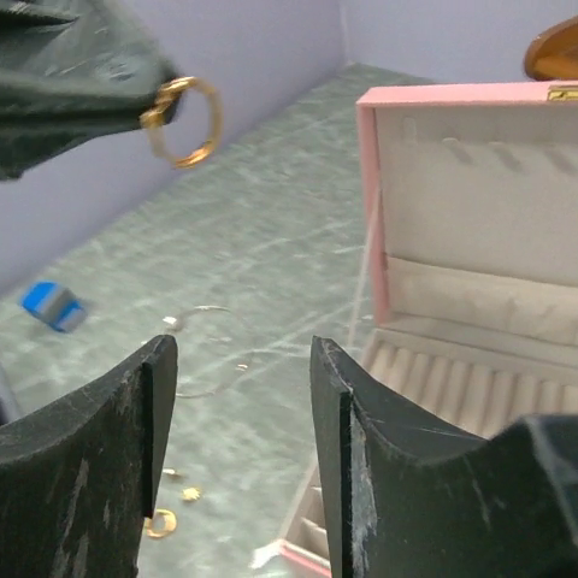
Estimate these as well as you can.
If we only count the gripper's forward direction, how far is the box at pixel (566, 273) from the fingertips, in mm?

roughly 125 millimeters

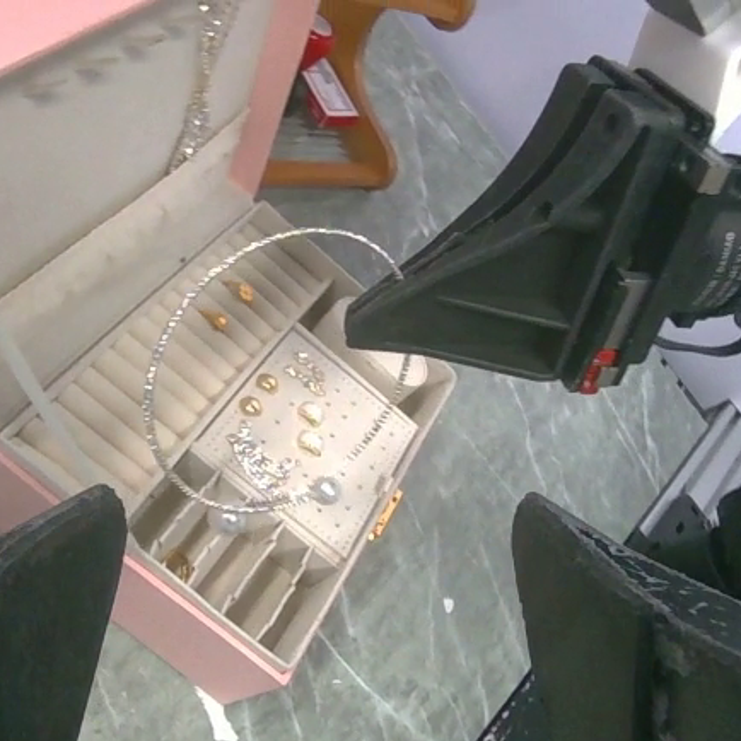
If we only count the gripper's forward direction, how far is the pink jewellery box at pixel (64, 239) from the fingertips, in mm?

roughly 174 millimeters

